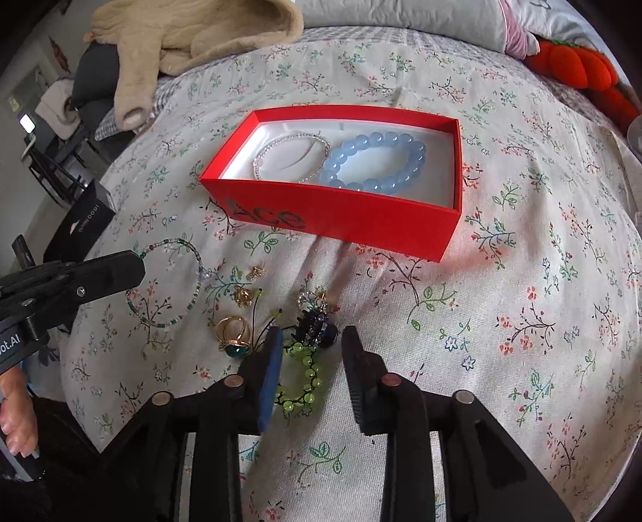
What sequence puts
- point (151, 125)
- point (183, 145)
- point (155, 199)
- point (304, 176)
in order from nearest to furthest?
point (304, 176) → point (155, 199) → point (183, 145) → point (151, 125)

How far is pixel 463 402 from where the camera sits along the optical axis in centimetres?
6.2

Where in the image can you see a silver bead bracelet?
(290, 157)

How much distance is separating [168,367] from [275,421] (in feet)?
0.311

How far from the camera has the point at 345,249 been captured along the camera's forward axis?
0.177 m

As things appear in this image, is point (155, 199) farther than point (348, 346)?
Yes

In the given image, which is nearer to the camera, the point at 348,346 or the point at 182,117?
the point at 348,346

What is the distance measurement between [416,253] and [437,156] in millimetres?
69

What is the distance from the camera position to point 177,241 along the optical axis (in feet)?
0.697

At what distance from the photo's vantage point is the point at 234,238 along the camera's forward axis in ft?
0.669

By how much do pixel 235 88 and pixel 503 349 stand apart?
57.2 centimetres

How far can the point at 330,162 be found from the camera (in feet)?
0.520

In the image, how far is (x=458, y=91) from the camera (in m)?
0.244

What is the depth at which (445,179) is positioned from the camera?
0.425ft

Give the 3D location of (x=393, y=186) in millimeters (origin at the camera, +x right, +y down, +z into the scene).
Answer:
(48, -51, 138)

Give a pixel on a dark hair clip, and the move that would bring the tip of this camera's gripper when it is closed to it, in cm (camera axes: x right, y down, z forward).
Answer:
(313, 323), offset (-0.1, -0.5, 1.8)

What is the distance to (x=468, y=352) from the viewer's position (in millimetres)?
124

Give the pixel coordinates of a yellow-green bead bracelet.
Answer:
(301, 378)

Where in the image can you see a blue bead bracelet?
[377,162]

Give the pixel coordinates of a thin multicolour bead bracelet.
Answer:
[168,281]

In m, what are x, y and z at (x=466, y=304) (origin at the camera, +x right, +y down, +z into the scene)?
(0.096, 0.021, 0.133)

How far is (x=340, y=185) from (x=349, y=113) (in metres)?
0.075

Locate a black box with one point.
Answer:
[80,229]
